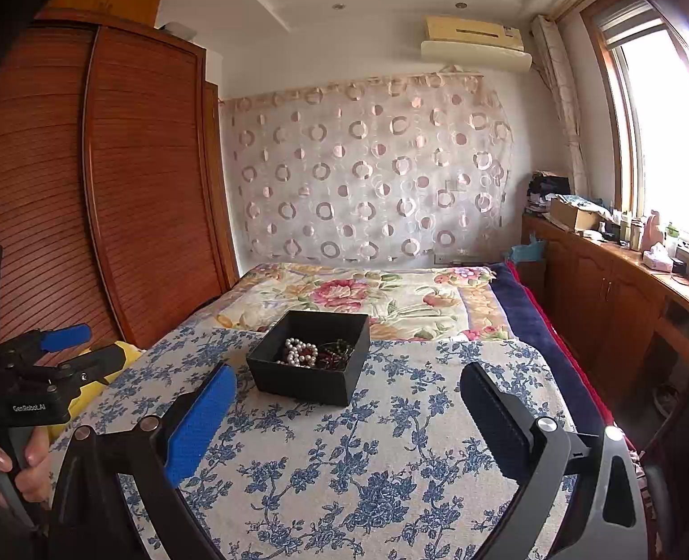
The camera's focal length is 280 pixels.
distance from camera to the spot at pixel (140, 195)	0.9 meters
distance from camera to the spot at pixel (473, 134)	1.7 meters
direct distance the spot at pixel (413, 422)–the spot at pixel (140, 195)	1.2 meters
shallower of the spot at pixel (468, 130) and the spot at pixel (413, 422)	The spot at pixel (413, 422)
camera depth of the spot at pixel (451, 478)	0.2 meters
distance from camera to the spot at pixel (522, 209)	1.8 meters
